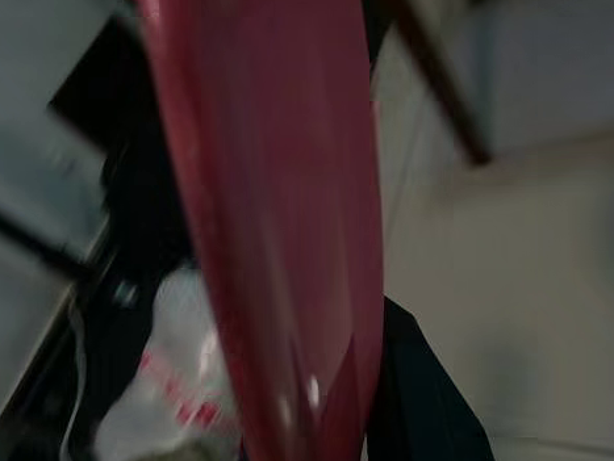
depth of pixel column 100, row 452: 92.8 centimeters
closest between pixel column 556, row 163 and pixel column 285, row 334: Pixel column 285, row 334
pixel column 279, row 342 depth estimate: 8.1 centimeters
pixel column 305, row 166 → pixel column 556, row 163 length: 96.1 centimeters
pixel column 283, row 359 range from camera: 8.1 centimeters
